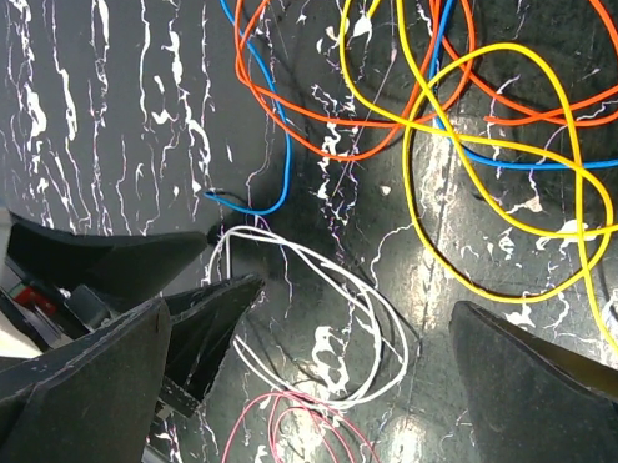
Seen from the camera, the spot at pixel (x=461, y=442) lies at a depth of 24.5 cm.
Ranking the spot at pixel (x=455, y=432) and the spot at pixel (x=476, y=393) by depth, the farther comes out as the spot at pixel (x=455, y=432).
In terms of distance to the camera, between the spot at pixel (x=262, y=353) and the spot at pixel (x=325, y=181) the larger belongs to the spot at pixel (x=262, y=353).
In the real scene, the spot at pixel (x=476, y=393) and the spot at pixel (x=325, y=181) are separated by 14.9 cm, point to point.
The distance between the lens and the spot at pixel (x=150, y=240) is 28.7 cm.
The estimated depth of the spot at pixel (x=328, y=357) from the camera is 28.4 cm.
